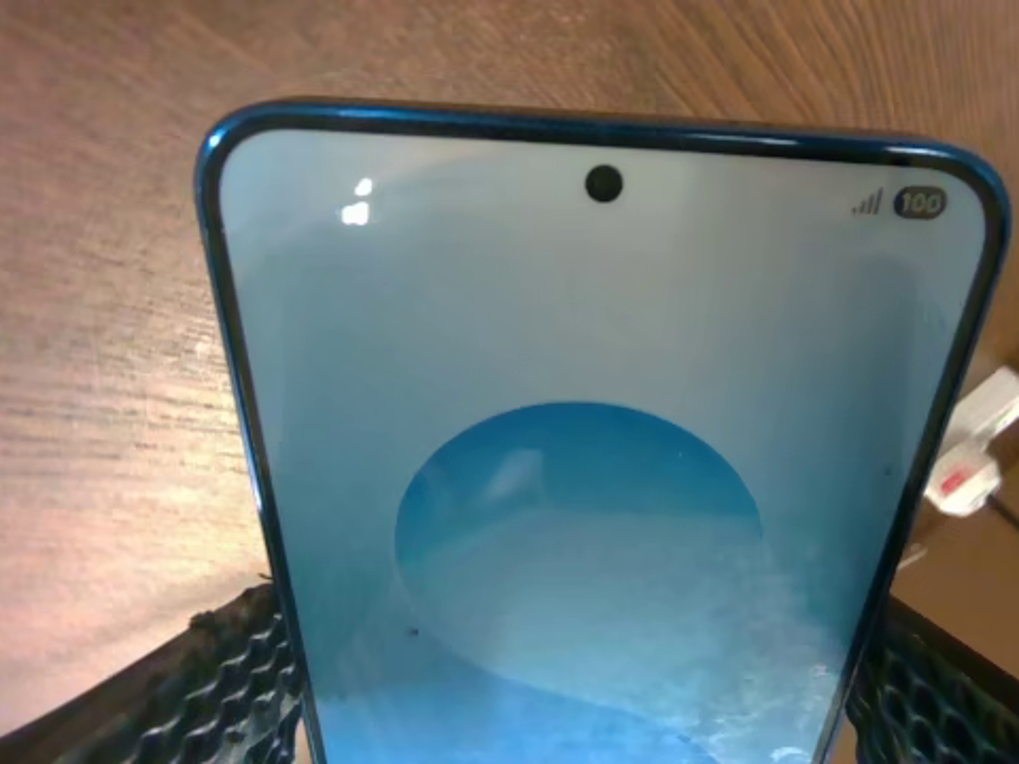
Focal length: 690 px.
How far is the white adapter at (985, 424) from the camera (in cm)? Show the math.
Real size ≈ 11.6 cm
Endpoints: (949, 515), (1008, 369)
Apparent size = √((1008 - 949)² + (515 - 369)²) = 157 px
Distance = focal length × real size / apparent size = 690 × 11.6 / 157 = 51.0 cm
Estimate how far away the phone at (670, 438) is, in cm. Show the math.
Real size ≈ 7.9 cm
Endpoints: (244, 430), (936, 444)
Apparent size = √((936 - 244)² + (444 - 430)²) = 692 px
Distance = focal length × real size / apparent size = 690 × 7.9 / 692 = 7.9 cm
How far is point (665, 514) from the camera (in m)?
0.083
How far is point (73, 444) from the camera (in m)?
0.164
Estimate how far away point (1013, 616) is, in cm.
76.9
